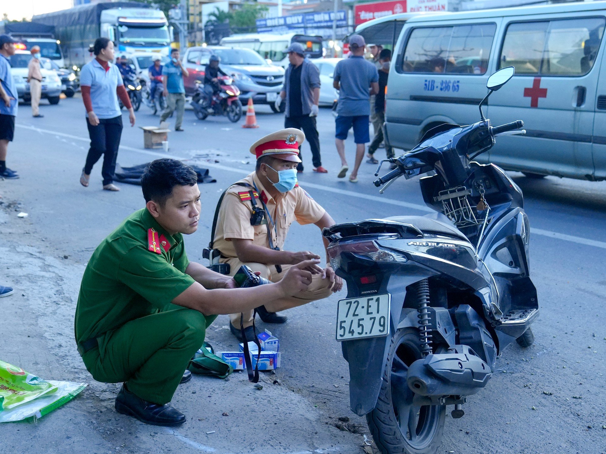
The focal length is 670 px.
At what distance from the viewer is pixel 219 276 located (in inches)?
122

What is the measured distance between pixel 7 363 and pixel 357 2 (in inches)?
1948

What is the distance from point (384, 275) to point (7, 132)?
774 cm

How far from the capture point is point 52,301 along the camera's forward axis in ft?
14.5

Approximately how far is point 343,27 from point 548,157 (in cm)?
3818

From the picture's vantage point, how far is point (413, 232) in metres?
2.66

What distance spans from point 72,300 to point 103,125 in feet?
13.1

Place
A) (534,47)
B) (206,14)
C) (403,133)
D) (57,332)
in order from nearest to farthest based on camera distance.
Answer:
(57,332) → (534,47) → (403,133) → (206,14)

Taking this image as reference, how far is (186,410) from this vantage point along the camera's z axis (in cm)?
306

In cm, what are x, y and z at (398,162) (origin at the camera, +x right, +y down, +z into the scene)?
(51, -34, 359)

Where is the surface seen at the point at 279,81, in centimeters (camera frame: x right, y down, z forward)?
(-69, -418, 1927)

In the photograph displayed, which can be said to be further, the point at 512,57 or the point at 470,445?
the point at 512,57

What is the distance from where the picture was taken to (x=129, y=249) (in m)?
2.62

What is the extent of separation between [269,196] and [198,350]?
3.45 feet

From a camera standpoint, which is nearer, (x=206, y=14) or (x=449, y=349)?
(x=449, y=349)

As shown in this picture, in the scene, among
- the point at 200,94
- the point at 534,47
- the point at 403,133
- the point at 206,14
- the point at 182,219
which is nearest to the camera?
the point at 182,219

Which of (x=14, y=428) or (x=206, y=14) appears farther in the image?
(x=206, y=14)

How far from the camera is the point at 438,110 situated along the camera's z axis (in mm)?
8186

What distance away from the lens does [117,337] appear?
2.81m

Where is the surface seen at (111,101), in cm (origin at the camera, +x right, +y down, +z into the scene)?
(-228, -149, 798)

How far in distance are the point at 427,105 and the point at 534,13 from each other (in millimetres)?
1638

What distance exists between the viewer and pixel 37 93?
2000 cm

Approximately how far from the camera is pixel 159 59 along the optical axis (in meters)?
19.1
